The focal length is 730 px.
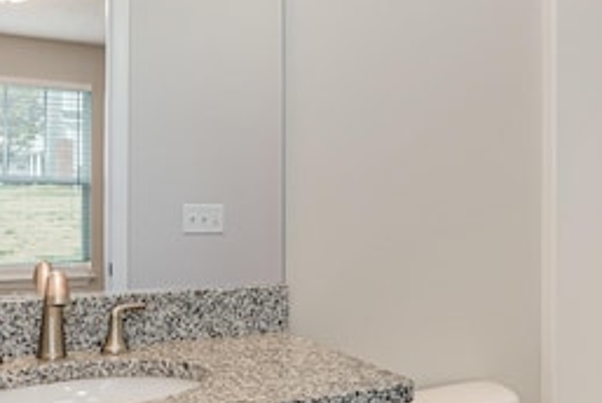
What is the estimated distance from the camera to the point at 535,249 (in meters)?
1.94

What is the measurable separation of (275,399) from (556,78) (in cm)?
127

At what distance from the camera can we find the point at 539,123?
1.94 metres

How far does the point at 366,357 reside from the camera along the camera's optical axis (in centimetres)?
174

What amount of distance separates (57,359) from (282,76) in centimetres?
73

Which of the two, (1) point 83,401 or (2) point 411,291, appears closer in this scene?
(1) point 83,401

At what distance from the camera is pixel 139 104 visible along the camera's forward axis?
1.65 m

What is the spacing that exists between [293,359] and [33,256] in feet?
1.87

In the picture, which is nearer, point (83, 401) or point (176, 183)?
point (83, 401)

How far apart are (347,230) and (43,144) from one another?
0.66 metres

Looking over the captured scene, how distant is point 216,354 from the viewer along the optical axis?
4.76ft

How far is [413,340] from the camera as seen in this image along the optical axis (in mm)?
1794

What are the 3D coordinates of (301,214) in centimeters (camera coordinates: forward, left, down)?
(168, -1, 3)

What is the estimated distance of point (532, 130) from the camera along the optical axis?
1936mm

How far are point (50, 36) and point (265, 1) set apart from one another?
17.4 inches

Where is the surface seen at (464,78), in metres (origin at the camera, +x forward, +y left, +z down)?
(1.86, -0.43, -0.32)

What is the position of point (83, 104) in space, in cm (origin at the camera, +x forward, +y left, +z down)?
(163, 44, -20)

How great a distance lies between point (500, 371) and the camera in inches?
74.4

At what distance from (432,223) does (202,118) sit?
0.61 m

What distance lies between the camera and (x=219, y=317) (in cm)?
161

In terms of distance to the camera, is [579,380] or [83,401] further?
[579,380]
